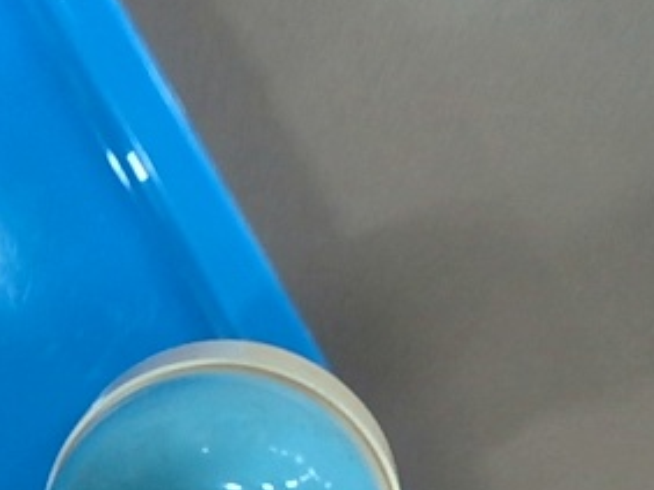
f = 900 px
The distance from the camera to the brown desk at <641, 33> is 227 mm.
The spot at <8, 370> has a depth from the camera of 236 mm.
The spot at <564, 163> is at a depth of 231 mm.
In this image, the depth of the spot at <311, 370> is roughly 152 mm.
The vector from the spot at <126, 440> to the brown desk at <641, 33> has a length of 165 mm.
Weighing the spot at <182, 479> against the shallow bright-blue rectangular plastic tray at <165, 186> for camera distance, the nearer is the spot at <182, 479>.
From the lens, the spot at <437, 89> is about 229 mm away.
